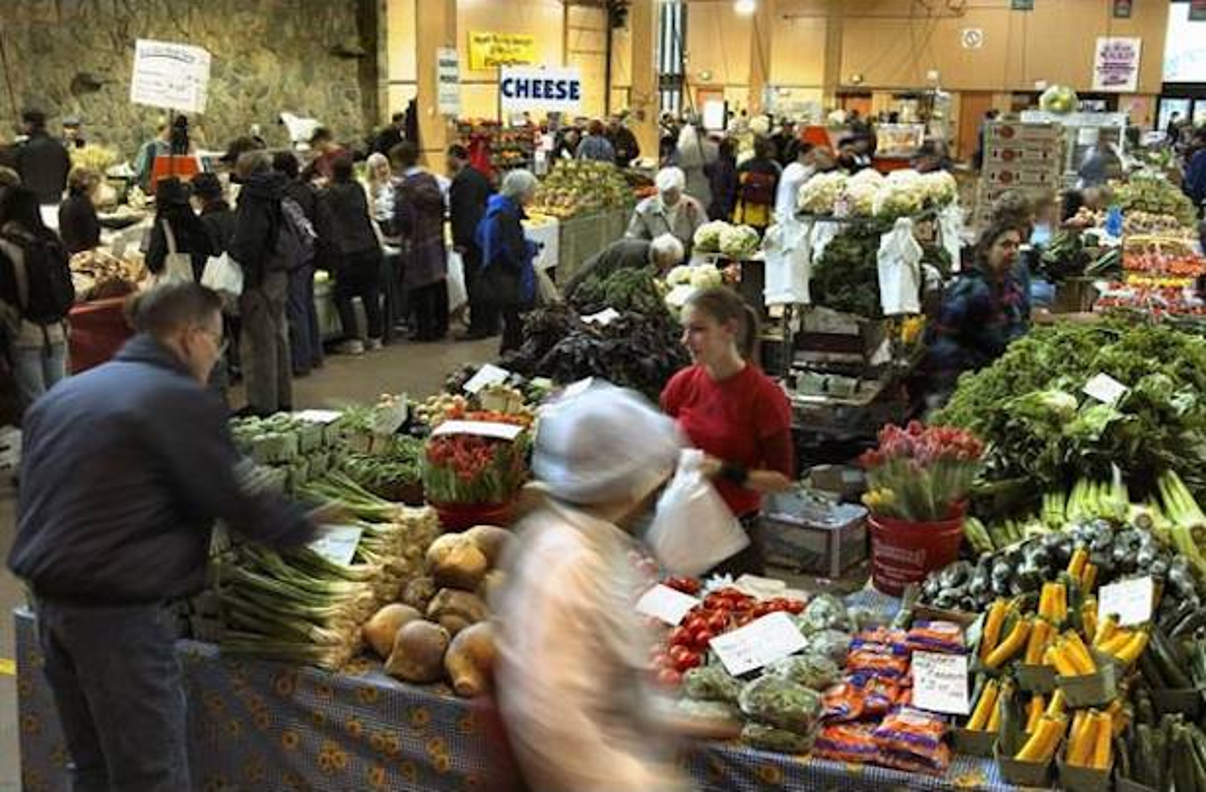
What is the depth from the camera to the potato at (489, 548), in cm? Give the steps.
Opposite edges: (471, 527), (496, 565)
Physical size across the line of sight: about 13.9 cm
Size in pixels = sqrt((496 - 471)^2 + (565 - 527)^2) = 45 px
Focal length: about 1320 px
Depth = focal length * physical size / size in pixels = 1320 * 13.9 / 45 = 407.7 cm
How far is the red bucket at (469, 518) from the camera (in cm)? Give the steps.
Opposite edges: (437, 517), (515, 515)
Physical size across the line of sight: about 25.8 cm
Size in pixels = sqrt((515 - 437)^2 + (517 - 515)^2) = 78 px
Depth = focal length * physical size / size in pixels = 1320 * 25.8 / 78 = 436.6 cm
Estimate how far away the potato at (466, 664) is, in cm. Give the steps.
Opposite edges: (476, 622), (469, 697)
Physical size across the line of sight: about 20.0 cm
Size in pixels = sqrt((476 - 469)^2 + (697 - 622)^2) = 75 px
Depth = focal length * physical size / size in pixels = 1320 * 20.0 / 75 = 352.0 cm
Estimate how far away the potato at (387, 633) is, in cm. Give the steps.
Opposite edges: (409, 605), (370, 649)
Physical size across the line of sight: about 16.8 cm
Size in pixels = sqrt((409 - 370)^2 + (649 - 605)^2) = 59 px
Depth = focal length * physical size / size in pixels = 1320 * 16.8 / 59 = 375.9 cm
